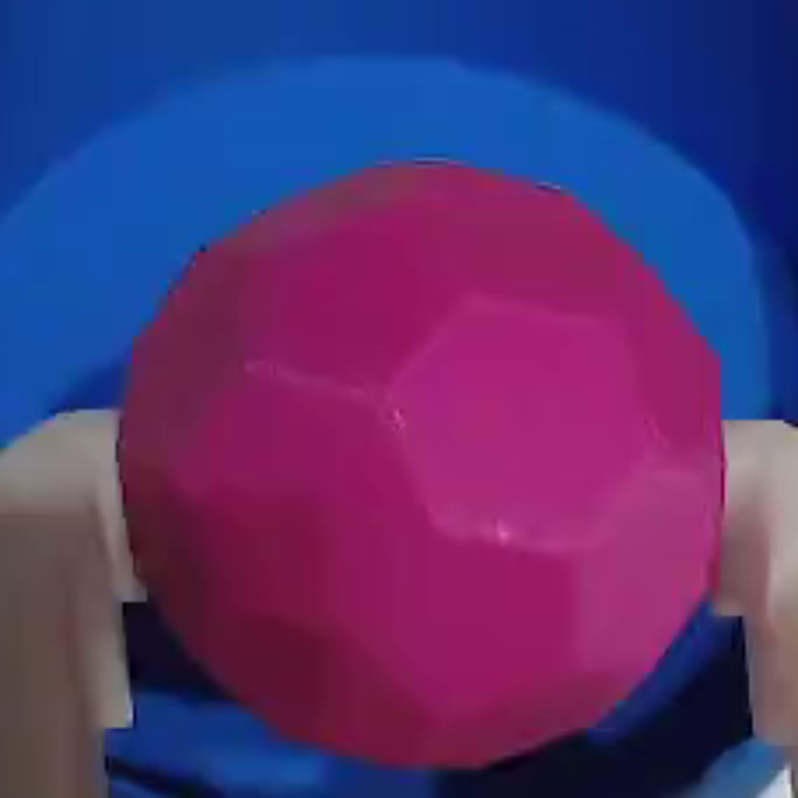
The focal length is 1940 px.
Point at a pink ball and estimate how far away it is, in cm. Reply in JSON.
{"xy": [428, 456], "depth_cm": 10.4}
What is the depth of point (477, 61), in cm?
21.2
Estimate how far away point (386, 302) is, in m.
0.109
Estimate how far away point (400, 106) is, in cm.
21.0
